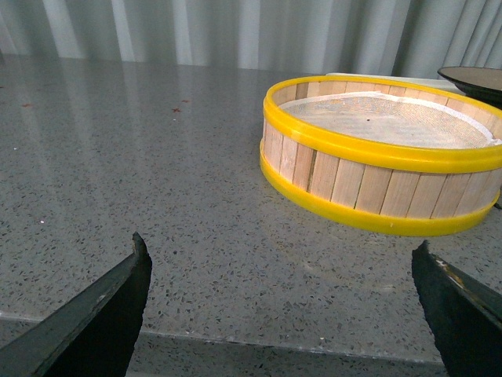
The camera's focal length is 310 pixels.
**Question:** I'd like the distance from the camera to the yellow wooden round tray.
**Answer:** 21.4 centimeters

